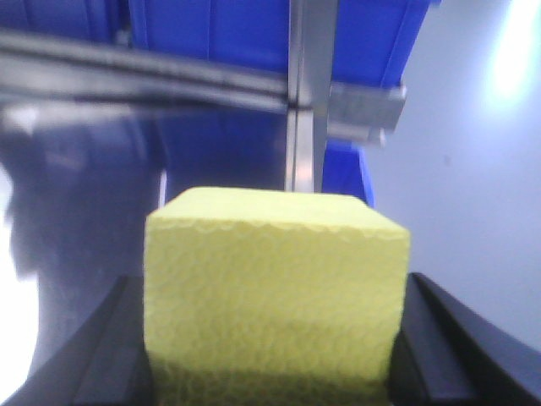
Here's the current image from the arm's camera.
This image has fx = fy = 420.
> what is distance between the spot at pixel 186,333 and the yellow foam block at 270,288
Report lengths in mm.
19 millimeters
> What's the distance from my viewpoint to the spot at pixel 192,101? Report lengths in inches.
25.5 inches
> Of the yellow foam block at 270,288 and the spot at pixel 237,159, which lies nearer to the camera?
The yellow foam block at 270,288
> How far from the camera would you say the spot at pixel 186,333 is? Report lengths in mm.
84 millimeters
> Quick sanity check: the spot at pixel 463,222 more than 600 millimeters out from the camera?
Yep
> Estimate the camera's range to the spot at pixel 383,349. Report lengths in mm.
87 millimeters
